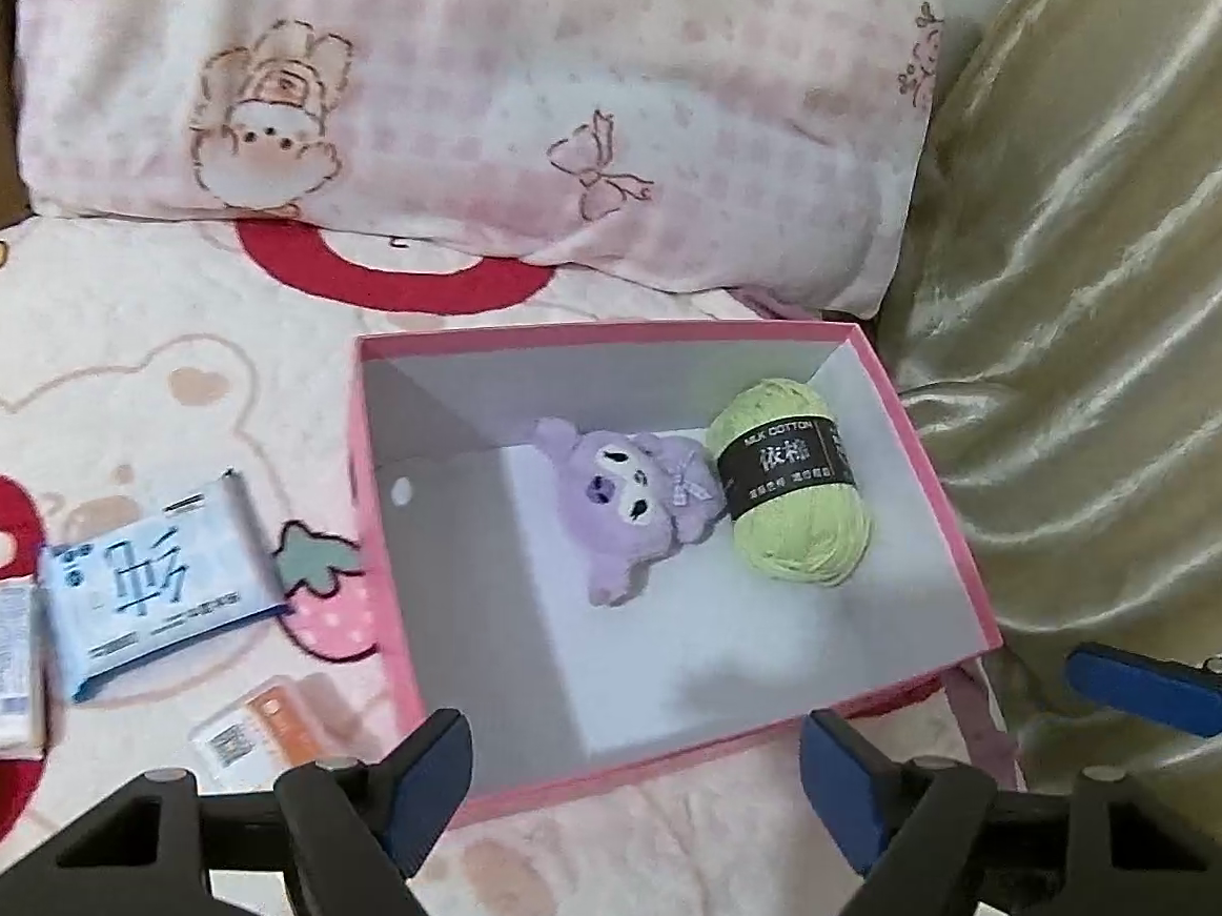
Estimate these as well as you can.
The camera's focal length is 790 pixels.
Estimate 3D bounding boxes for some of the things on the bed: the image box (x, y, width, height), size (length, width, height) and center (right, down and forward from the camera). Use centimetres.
1. blue white tissue pack: [39, 471, 245, 232]; [12.6, 7.5, 1.8]; [-22.7, 5.6, 33.6] cm
2. pink white box: [351, 322, 649, 499]; [29.6, 21.0, 10.5]; [2.7, 4.1, 38.4] cm

